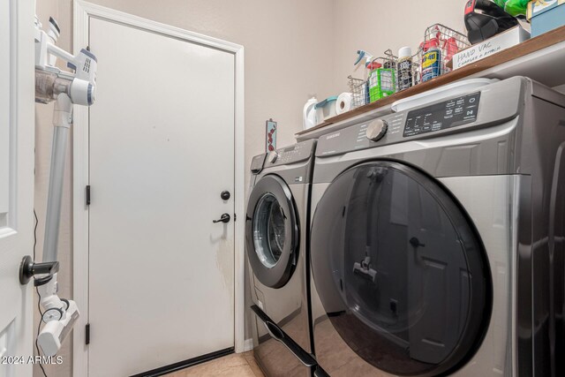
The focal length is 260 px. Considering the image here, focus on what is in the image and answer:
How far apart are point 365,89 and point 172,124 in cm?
120

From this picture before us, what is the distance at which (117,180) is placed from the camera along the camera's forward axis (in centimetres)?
153

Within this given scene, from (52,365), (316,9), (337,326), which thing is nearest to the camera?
(337,326)

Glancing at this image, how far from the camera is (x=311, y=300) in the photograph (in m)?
1.03

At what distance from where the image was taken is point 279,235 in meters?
1.46

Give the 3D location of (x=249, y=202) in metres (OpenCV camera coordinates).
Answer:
(-0.20, 0.09, 1.58)

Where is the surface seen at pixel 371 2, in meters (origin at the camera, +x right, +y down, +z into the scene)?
(0.64, -1.35, 1.86)

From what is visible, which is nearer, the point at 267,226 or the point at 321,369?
the point at 321,369

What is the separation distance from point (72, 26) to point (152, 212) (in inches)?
44.1

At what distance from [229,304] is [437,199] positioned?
1.65 meters

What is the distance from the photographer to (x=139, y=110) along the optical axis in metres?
1.58

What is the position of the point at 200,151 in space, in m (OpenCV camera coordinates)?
(-0.56, -0.25, 1.75)

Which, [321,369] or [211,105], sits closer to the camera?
[321,369]

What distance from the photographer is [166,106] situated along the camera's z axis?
5.42 feet

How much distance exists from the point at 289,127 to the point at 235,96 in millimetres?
496

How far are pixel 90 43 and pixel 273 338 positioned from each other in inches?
76.1

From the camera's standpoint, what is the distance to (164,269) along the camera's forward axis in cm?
164

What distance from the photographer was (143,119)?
1.59 meters

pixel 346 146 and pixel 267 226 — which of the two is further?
pixel 267 226

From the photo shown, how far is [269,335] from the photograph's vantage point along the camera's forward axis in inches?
55.6

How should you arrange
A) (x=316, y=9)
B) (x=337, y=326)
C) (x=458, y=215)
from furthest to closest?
1. (x=316, y=9)
2. (x=337, y=326)
3. (x=458, y=215)

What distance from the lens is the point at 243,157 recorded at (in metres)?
1.88

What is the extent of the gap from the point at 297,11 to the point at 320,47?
33 centimetres
